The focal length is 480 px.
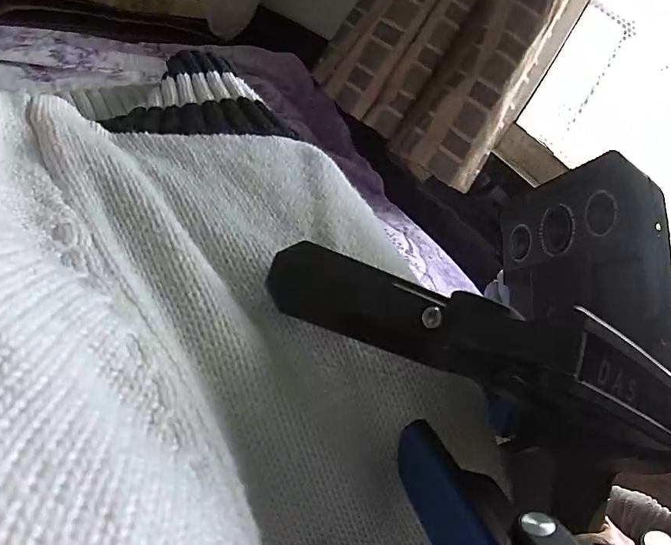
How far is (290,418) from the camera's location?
11.3cm

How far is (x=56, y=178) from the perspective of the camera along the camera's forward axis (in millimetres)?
107

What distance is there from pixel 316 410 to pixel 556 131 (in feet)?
3.051

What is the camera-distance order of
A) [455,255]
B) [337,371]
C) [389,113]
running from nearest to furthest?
[337,371]
[389,113]
[455,255]

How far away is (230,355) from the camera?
0.372 feet

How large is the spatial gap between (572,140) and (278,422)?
0.951 m

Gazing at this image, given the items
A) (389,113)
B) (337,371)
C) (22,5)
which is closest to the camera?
(337,371)

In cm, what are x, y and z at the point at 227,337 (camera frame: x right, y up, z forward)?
(-2.7, -1.6, 11.5)

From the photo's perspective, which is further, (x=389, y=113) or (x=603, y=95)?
(x=603, y=95)

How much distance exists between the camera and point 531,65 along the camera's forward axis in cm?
62.5

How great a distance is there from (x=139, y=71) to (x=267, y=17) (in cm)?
44.2

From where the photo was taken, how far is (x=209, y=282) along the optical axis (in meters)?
0.119

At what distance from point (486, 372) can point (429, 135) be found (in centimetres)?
63.2

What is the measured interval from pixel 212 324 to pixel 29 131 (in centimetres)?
7.7

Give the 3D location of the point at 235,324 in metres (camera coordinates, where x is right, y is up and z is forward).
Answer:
(-0.025, -0.013, 0.118)

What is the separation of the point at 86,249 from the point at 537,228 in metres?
0.170

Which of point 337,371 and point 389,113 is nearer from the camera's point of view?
point 337,371

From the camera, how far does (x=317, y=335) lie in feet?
0.418

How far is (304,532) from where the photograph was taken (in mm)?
100

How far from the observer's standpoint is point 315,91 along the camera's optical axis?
0.780 m

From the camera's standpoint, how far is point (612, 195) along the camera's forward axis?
15.2 centimetres

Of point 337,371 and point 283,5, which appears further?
point 283,5

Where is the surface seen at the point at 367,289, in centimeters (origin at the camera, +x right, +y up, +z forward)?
(0.8, -0.4, 11.3)
